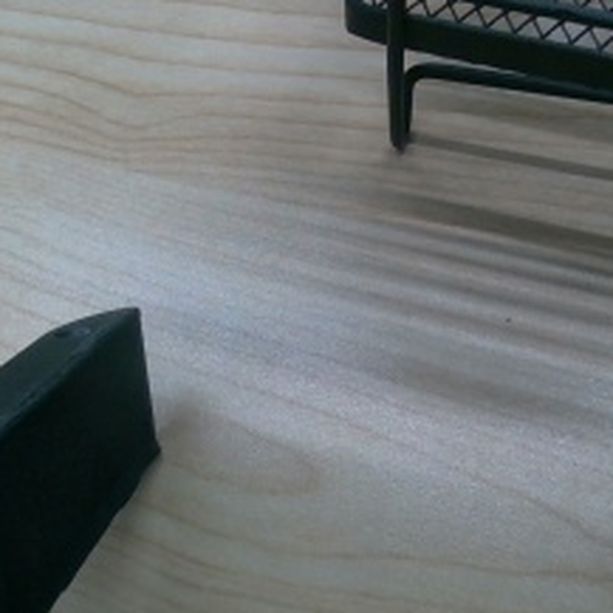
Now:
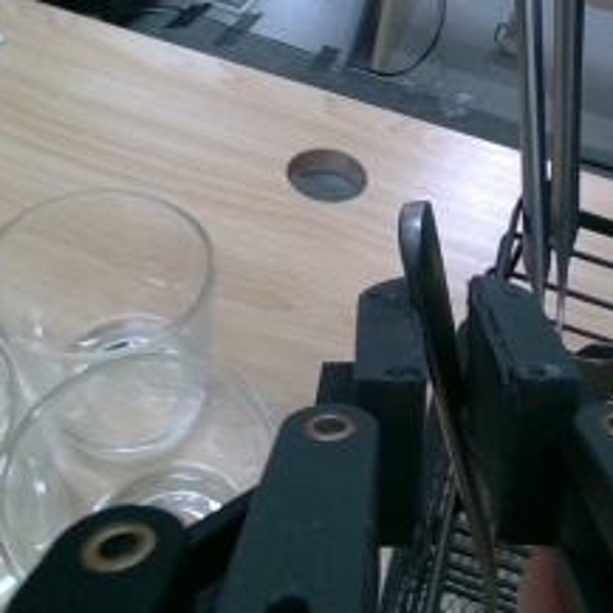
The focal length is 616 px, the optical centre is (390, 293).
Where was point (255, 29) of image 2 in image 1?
out of view
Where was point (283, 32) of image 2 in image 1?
out of view
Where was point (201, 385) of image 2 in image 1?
out of view
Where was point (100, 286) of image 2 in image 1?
out of view
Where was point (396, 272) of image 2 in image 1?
out of view
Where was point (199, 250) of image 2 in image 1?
out of view
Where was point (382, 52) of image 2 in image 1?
out of view
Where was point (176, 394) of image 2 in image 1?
out of view
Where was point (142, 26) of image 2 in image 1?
out of view
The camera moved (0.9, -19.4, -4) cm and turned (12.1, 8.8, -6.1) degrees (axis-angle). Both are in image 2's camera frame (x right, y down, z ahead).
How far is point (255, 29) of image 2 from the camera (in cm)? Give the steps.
Same point in image 1: out of view, so can't triangulate
Depth ≈ 170.1 cm
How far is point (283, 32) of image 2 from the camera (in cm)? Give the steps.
Same point in image 1: out of view, so can't triangulate
Depth ≈ 171.5 cm
